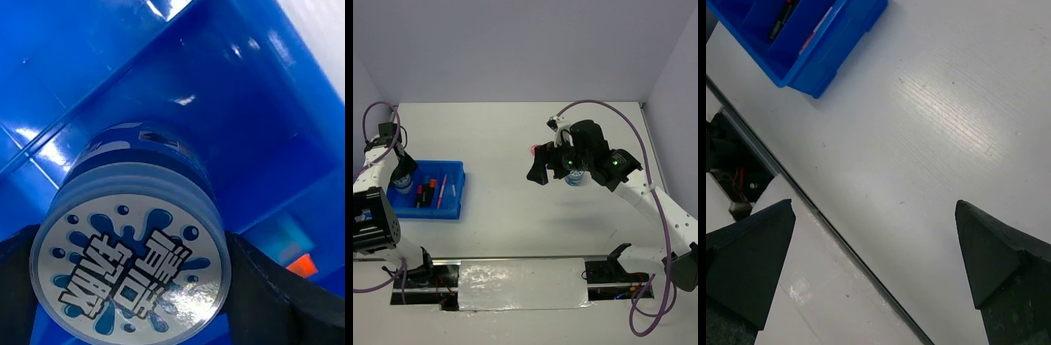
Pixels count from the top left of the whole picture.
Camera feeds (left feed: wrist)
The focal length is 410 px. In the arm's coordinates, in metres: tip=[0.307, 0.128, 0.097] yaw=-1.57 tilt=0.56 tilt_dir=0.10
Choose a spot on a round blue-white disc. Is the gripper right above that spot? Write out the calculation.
Round blue-white disc: at (129, 275)
Going straight down, the gripper lands at: (132, 238)
Offset right in the picture ≈ 0.002 m
Offset up in the picture ≈ -0.001 m
Picture right, in the arm's axes = (cos(yaw), sin(yaw)) = (cos(-1.57), sin(-1.57)) = (0.001, -1.000)
Picture up, in the arm's axes = (-sin(yaw), cos(yaw)) = (1.000, 0.001)
Move = offset right * picture right + offset up * picture up = 0.002 * (0.001, -1.000) + (-0.001) * (1.000, 0.001) = (-0.001, -0.002) m
New position = tip + move = (0.307, 0.128) + (-0.001, -0.002) = (0.306, 0.126) m
Distance to move = sqrt((-0.001)^2 + (-0.002)^2) = 0.002 m
Lined up (within 0.02 m)? 0.002 < 0.02, so yes
